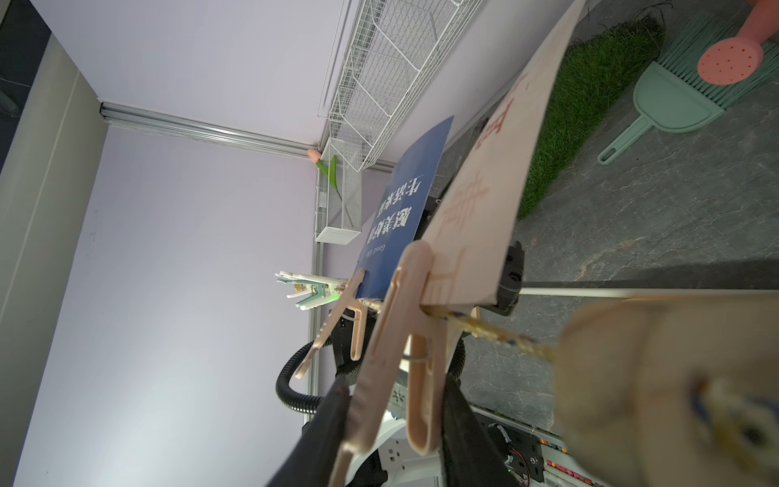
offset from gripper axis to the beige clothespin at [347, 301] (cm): 3.2 to the left, 3.6 down
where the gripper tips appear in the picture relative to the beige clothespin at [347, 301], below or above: below
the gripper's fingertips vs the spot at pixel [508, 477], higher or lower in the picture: higher
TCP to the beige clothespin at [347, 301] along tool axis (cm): 8.9
